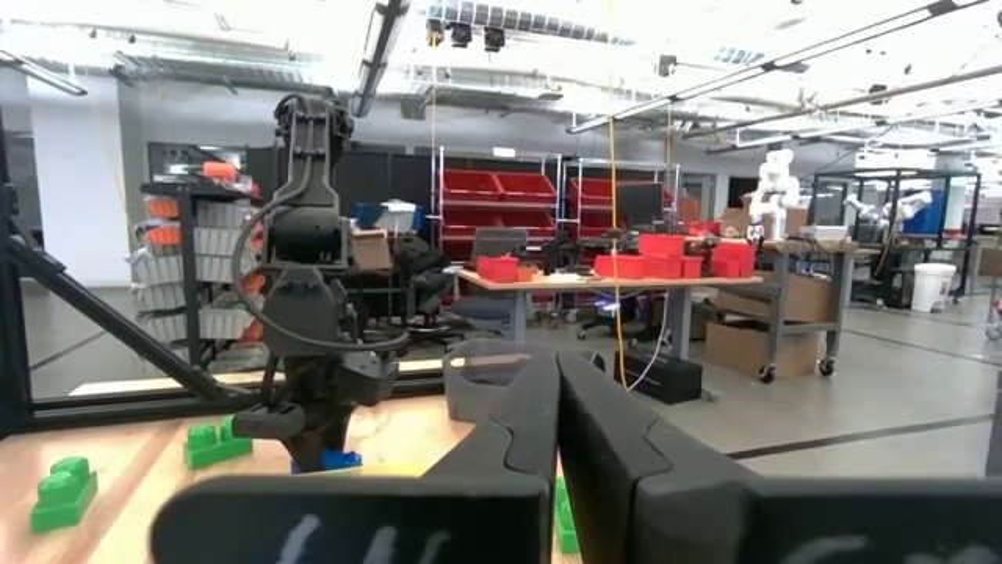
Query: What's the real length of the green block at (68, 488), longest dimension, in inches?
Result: 2.3 inches.
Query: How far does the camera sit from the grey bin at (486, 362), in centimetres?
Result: 78.0 centimetres.
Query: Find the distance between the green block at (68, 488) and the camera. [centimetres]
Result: 43.3 centimetres.
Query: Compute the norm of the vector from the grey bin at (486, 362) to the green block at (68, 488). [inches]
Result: 19.5 inches.
